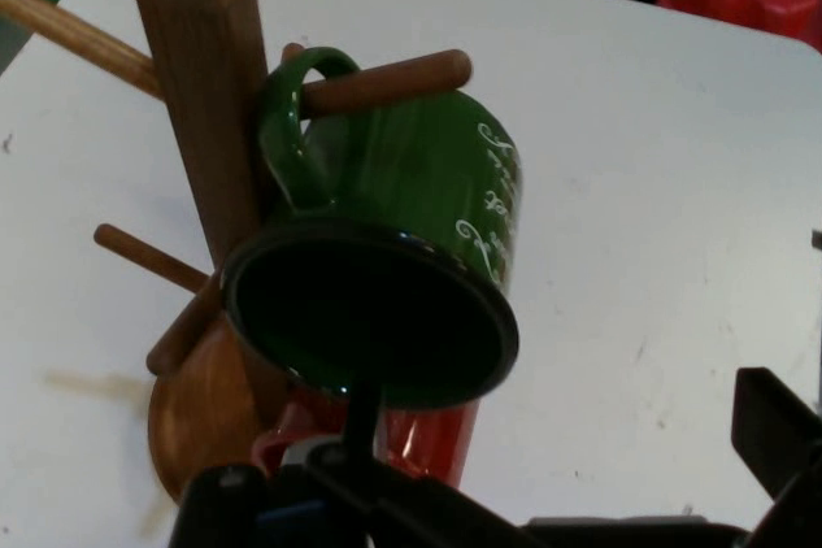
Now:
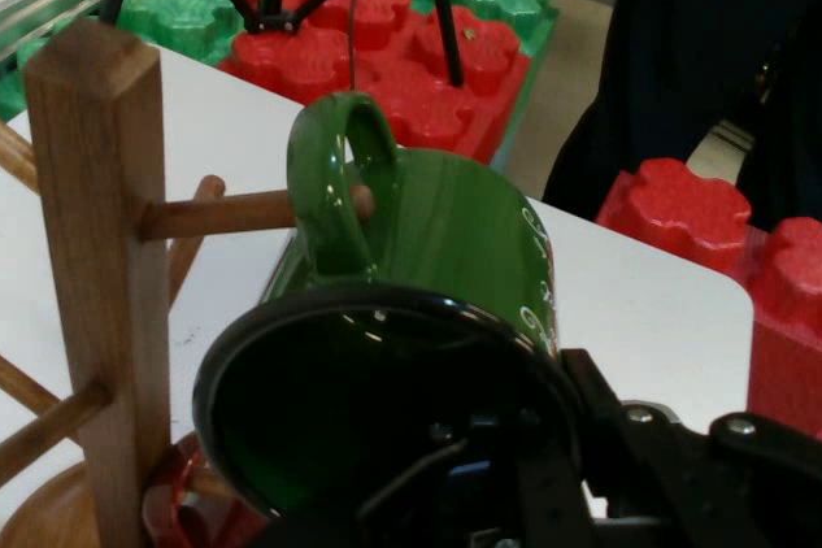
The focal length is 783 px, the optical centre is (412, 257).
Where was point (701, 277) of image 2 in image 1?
[774, 47]
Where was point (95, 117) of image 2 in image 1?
[208, 29]
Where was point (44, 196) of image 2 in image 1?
[170, 104]
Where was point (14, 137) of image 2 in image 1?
[130, 51]
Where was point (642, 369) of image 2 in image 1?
[719, 153]
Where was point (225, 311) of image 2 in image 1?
hidden
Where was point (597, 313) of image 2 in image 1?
[669, 103]
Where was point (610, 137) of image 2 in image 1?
out of view
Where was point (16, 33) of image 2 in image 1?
out of view
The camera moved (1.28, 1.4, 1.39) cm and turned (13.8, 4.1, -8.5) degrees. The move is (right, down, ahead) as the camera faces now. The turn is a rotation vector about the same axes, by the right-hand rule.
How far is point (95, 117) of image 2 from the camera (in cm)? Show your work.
Same point in image 1: (208, 29)
Lens distortion: small
Without the rotation = (208, 29) rotated by (-13.8, -4.1, 8.5) degrees = (179, 190)
Disparity in x = 179 − 95 = 84 px
Pixels from centre = 179 − 412 = -233 px
Depth = (focal length × move right − pixels from centre × move ahead) ÷ disparity = (783 × 1.28 − (-233) × 1.39) ÷ 84 = (1002.24 − (-323.87)) ÷ 84 = 1326.11 ÷ 84 = 15.8 cm
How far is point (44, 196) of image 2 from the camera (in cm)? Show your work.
Same point in image 1: (170, 104)
Lens distortion: small
Without the rotation = (170, 104) rotated by (-13.8, -4.1, 8.5) degrees = (125, 254)
Disparity in x = 125 − 44 = 81 px
Pixels from centre = 125 − 412 = -287 px
Depth = (focal length × move right − pixels from centre × move ahead) ÷ disparity = (783 × 1.28 − (-287) × 1.39) ÷ 81 = (1002.24 − (-398.93)) ÷ 81 = 1401.17 ÷ 81 = 17.3 cm
